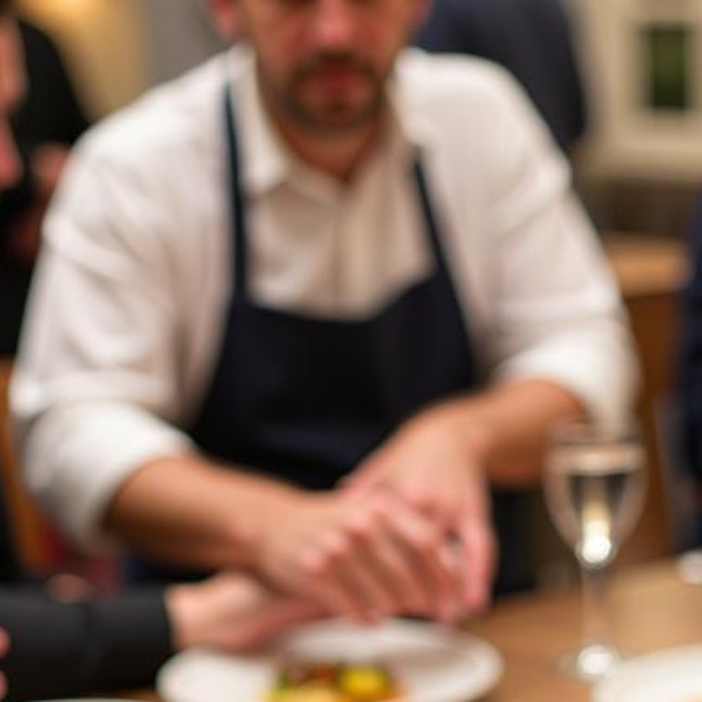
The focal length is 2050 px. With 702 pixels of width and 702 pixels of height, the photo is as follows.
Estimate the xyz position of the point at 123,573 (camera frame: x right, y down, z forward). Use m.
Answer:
(-0.35, 0.34, 3.17)

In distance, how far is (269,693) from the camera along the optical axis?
7.10 ft

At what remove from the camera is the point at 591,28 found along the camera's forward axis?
8.19 metres

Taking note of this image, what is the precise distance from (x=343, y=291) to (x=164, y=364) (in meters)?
0.30

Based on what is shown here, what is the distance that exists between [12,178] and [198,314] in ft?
1.42

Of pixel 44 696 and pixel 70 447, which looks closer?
pixel 44 696

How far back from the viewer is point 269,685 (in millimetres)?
2195

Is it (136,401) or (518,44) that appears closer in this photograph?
(136,401)

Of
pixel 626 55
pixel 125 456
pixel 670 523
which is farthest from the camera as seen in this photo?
pixel 626 55

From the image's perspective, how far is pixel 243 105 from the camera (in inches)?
121

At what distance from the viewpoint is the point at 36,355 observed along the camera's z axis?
2.94 m

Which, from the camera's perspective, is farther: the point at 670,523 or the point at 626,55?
the point at 626,55

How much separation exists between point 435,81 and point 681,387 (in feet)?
2.35

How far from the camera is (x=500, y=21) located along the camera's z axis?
18.5 ft

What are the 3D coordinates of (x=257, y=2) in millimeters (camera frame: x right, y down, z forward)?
(-132, -499, 3008)

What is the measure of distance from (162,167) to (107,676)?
975 mm

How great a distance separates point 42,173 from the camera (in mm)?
5608

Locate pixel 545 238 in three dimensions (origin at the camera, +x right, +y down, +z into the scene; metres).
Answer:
(0.30, -0.17, 3.14)

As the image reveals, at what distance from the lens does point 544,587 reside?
4.75 metres

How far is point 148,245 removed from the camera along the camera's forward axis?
2.97 metres

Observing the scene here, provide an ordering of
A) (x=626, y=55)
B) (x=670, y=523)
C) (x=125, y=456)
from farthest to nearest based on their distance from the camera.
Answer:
(x=626, y=55)
(x=670, y=523)
(x=125, y=456)

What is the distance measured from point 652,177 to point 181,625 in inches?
223

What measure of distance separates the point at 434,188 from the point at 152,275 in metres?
0.46
